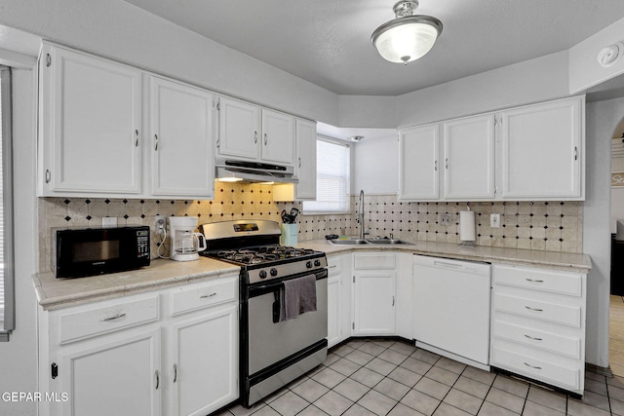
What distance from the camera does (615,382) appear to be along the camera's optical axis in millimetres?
2311

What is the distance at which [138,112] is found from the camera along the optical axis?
6.27 feet

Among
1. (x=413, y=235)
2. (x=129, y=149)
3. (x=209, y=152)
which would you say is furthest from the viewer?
(x=413, y=235)

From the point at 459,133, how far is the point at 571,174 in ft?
3.04

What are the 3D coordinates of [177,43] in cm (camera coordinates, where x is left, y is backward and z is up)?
(91, -206, 111)

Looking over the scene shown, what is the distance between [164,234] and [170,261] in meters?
0.21

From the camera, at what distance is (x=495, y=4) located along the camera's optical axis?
180 cm

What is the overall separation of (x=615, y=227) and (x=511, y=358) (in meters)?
4.15

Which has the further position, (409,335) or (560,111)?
(409,335)

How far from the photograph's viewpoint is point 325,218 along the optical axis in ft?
12.1

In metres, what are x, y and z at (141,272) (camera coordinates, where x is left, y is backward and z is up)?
(1.02, -1.83, -0.39)

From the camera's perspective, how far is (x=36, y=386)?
1848mm

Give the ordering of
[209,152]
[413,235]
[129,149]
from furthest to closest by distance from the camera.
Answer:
[413,235]
[209,152]
[129,149]

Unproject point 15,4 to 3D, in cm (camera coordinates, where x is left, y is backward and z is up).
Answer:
(146, -150, 100)

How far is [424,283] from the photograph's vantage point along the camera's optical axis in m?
2.80

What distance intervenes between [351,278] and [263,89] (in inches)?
74.9

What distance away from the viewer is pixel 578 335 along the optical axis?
208cm

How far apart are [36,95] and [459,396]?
3.35 m

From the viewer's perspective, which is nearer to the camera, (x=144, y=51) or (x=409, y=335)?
(x=144, y=51)

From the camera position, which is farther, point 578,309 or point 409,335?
point 409,335

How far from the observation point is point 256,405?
205cm

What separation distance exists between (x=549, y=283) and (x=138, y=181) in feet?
9.51

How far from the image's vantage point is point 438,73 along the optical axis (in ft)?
9.09
